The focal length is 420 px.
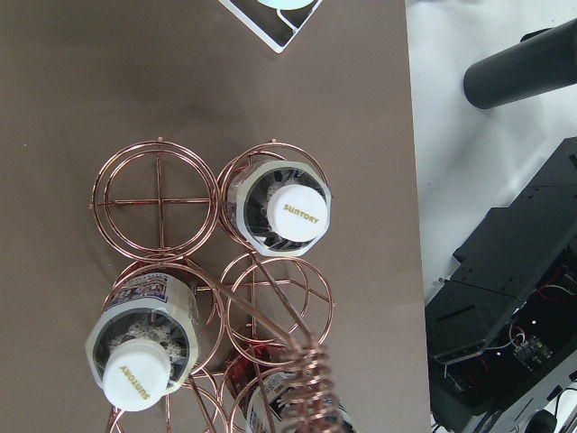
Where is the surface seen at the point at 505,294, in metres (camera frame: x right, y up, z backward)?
(0.252, -0.088, -0.489)

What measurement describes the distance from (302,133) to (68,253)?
0.840 ft

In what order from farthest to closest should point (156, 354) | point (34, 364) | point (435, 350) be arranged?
point (435, 350) > point (34, 364) > point (156, 354)

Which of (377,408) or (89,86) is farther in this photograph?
(377,408)

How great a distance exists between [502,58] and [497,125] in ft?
0.387

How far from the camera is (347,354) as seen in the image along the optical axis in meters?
0.471

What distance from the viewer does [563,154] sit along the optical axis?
24.21 inches

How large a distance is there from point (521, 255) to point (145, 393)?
475mm

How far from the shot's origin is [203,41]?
1.357 feet

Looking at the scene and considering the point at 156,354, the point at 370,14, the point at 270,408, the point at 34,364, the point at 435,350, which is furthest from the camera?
the point at 435,350

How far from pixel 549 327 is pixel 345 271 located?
33.1 centimetres

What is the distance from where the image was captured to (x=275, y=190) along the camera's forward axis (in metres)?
0.244

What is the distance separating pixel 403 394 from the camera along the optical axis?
0.492 m

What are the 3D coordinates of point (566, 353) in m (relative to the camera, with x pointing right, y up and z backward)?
(0.307, -0.148, -0.461)

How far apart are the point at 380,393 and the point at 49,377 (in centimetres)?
34.6

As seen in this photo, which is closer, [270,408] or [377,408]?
[270,408]

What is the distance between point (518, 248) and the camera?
53.0 cm

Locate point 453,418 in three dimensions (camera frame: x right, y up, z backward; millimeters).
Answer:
(198, -239, -503)

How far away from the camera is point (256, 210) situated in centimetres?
24.9

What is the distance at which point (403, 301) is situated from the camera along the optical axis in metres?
0.487

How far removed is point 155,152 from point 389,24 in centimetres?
29.6

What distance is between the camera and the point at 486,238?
0.598 meters

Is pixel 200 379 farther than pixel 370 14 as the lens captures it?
No
